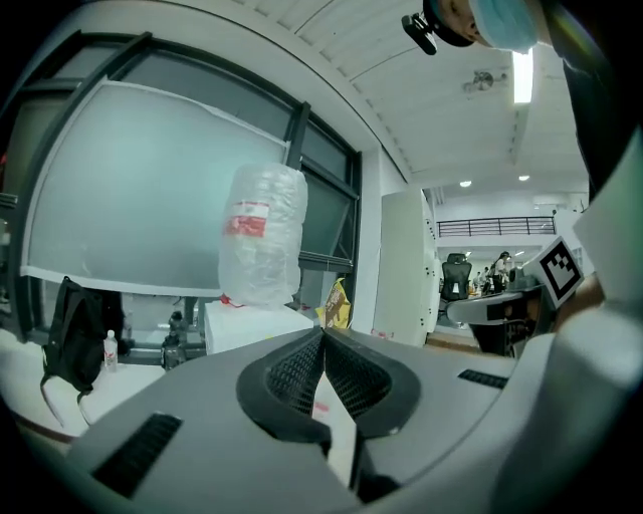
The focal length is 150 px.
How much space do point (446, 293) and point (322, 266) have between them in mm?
2654

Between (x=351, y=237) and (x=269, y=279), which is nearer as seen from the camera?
(x=269, y=279)

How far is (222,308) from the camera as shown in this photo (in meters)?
0.437

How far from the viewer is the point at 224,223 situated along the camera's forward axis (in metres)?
0.423

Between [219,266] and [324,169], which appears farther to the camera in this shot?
[324,169]

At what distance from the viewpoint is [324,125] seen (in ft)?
4.836

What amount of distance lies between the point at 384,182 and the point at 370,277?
1.211m

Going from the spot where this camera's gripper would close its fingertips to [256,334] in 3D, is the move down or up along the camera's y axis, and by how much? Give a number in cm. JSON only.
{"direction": "down", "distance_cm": 15.2}

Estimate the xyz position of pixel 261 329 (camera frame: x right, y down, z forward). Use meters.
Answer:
(-0.155, 0.195, 0.366)

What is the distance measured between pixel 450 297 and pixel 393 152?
2.739 meters

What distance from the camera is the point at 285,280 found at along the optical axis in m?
0.432

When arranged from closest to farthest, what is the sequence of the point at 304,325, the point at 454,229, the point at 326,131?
the point at 304,325
the point at 326,131
the point at 454,229

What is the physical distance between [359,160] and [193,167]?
1.957 metres

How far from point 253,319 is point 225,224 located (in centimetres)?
30.0

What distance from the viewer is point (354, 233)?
1744 mm

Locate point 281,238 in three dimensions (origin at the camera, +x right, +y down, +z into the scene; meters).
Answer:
(-0.113, -0.053, 0.438)

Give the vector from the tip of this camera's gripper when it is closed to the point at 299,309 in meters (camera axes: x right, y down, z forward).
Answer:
(-0.268, 0.633, 1.774)

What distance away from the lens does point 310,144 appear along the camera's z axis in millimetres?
1467

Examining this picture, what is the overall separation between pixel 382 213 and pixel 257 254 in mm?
1544

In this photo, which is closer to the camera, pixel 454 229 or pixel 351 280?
pixel 351 280

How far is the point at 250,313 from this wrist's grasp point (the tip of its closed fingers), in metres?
0.410

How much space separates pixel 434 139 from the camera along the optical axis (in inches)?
65.03

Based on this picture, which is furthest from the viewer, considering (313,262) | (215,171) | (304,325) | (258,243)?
(313,262)

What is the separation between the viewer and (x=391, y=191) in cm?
188.0

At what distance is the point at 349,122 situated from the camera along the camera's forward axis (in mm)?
1437

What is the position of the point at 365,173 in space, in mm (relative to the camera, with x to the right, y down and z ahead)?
(595, -1104, 1821)

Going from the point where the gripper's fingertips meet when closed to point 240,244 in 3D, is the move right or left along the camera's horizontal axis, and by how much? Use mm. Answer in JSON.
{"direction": "left", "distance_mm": 223}
